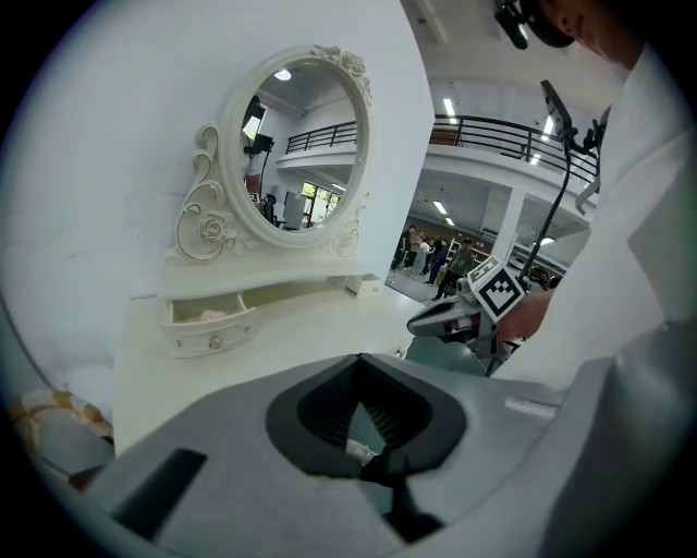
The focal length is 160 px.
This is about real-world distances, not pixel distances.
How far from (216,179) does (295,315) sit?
1.322 feet

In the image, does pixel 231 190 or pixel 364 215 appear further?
pixel 364 215

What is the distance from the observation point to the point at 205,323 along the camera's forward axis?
0.733ft

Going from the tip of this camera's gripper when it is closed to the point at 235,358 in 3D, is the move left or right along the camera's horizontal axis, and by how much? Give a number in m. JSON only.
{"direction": "left", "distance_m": 0.228}

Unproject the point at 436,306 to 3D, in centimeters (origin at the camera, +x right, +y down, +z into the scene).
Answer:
(15.9, 5.3, 28.5)

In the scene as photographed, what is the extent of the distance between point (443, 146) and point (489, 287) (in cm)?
385.7

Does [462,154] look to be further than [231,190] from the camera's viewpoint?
Yes

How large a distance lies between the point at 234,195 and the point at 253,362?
0.383 m

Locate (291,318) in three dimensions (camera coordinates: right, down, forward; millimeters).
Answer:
(-162, 110, 423)

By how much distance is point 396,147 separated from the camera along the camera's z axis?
0.738m

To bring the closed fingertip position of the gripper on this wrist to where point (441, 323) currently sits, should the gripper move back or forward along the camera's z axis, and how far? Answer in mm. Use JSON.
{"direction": "forward", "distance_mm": 131}

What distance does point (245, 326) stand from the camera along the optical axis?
291 millimetres

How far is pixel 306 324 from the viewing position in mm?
423

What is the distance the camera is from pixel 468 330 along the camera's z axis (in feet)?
0.756

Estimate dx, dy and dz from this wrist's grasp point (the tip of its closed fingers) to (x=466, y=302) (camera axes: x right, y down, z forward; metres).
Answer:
(0.177, -0.015, 0.121)

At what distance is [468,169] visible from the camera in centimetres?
237.6

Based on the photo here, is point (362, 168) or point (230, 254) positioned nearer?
point (230, 254)

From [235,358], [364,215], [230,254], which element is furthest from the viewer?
[364,215]

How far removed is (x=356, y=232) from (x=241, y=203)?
513mm

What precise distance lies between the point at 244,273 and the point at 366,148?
643mm

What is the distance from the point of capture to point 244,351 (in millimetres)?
278

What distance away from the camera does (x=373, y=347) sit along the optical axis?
417 mm

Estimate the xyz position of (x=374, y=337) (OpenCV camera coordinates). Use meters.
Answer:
(0.066, 0.172, 0.459)

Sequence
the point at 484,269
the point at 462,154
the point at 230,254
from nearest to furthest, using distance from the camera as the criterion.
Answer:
the point at 484,269
the point at 230,254
the point at 462,154

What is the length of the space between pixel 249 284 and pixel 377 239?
2.589 ft

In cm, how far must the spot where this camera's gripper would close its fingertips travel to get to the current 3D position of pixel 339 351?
28.8

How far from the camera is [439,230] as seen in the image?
533.5 centimetres
